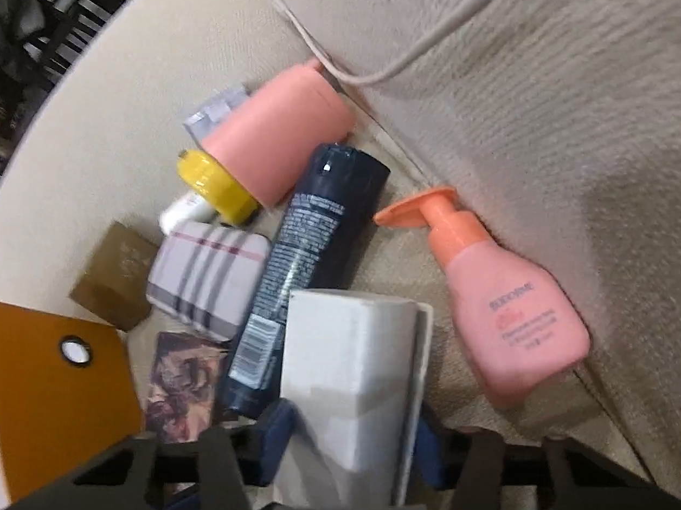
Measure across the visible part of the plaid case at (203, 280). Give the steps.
Physical size ≈ 5.3 cm
Endpoints: (187, 324), (223, 226)
Size in the image = √((223 - 187)² + (324 - 226)²) = 104 px
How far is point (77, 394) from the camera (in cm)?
19.8
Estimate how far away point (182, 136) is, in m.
0.223
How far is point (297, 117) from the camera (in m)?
0.159
